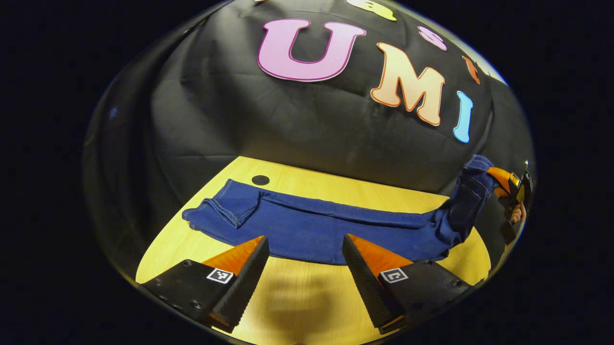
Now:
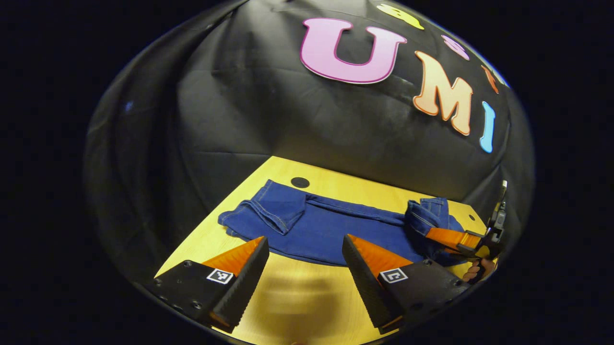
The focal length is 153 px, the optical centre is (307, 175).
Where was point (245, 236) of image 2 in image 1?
[205, 230]
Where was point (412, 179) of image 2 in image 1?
[378, 172]
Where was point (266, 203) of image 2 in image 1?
[224, 200]
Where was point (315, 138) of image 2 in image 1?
[274, 137]
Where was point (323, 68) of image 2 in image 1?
[277, 69]
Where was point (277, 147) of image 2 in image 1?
[243, 148]
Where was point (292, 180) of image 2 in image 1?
[253, 178]
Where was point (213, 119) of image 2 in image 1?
[183, 125]
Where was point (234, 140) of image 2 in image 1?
[202, 144]
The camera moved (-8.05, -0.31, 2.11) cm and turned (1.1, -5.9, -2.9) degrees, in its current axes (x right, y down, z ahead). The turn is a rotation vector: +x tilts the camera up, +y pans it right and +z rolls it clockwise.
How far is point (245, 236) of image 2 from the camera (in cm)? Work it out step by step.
In image 1: (205, 230)
Lens distortion: too large to triangulate
Depth ≈ 24.6 cm
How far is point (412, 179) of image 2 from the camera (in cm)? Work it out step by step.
In image 1: (378, 172)
Lens distortion: too large to triangulate
Depth ≈ 49.6 cm
